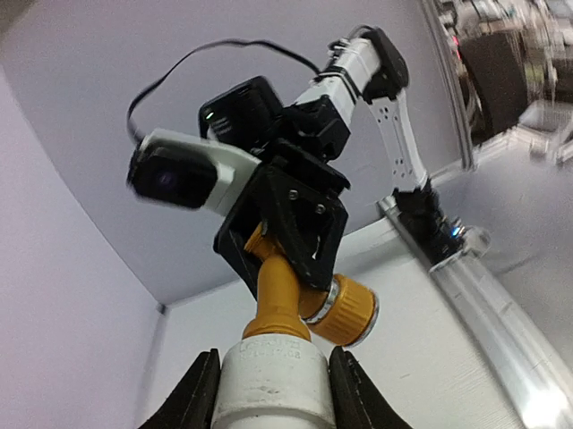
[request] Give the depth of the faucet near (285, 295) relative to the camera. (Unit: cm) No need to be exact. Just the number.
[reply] 13
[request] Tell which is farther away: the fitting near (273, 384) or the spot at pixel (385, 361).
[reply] spot at pixel (385, 361)
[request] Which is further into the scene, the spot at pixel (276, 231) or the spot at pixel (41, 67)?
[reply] spot at pixel (41, 67)
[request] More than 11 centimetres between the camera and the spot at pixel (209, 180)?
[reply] yep
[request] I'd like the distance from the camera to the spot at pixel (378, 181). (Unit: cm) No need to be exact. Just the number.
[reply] 79
